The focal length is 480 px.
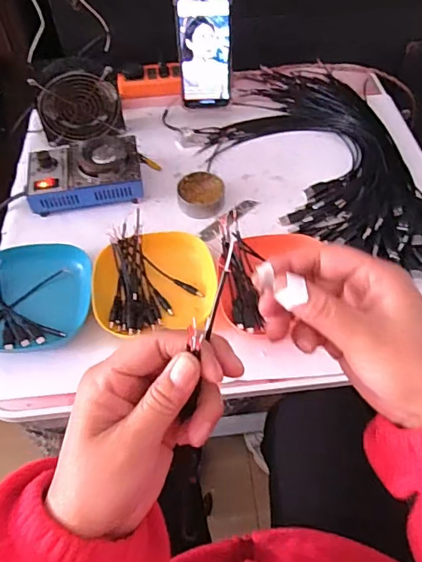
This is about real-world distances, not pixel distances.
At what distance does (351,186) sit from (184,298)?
0.918ft

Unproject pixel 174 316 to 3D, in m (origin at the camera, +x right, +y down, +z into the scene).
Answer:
(-0.042, 0.040, 0.555)

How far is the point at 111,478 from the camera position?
251mm

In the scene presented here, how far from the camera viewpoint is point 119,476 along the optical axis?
25.1 centimetres

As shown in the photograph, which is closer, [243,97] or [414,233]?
[414,233]

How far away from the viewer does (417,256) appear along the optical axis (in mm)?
569

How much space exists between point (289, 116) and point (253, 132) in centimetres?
6.5

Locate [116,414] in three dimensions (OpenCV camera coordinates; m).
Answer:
(-0.051, 0.072, 0.266)

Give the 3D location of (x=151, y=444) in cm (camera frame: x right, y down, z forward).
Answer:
(-3.1, 8.6, 26.0)

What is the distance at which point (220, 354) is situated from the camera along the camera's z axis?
27.4 centimetres

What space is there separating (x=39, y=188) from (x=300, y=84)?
44.4 cm

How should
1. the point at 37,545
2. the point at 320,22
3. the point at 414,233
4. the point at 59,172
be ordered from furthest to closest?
the point at 320,22
the point at 59,172
the point at 414,233
the point at 37,545

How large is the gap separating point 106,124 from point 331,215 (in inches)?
14.47

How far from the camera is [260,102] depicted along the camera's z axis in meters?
0.766

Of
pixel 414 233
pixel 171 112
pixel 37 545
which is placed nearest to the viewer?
pixel 37 545

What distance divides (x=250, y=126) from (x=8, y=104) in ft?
1.385

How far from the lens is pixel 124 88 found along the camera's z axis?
79.4 cm

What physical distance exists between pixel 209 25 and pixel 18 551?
25.70 inches

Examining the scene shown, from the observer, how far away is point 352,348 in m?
0.266

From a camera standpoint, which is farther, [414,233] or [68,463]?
[414,233]

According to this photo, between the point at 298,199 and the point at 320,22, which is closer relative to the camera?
the point at 298,199

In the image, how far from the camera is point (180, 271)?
58.1 centimetres

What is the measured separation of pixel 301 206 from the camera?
639 millimetres
